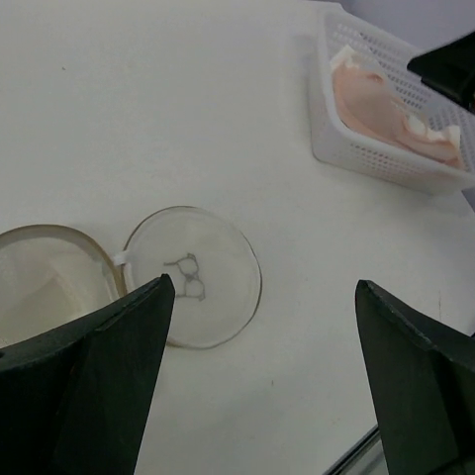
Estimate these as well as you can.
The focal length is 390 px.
Operator: fingers to the lid located at column 184, row 242 how far
Robot: About 0.318 m
Operator: The perforated plastic bin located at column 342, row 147 — how far ahead of the fingertips along the approach axis?
Robot: About 0.367 m
Operator: what sideways move puts the gripper in line with the perforated plastic bin?
Robot: Right: 0.091 m
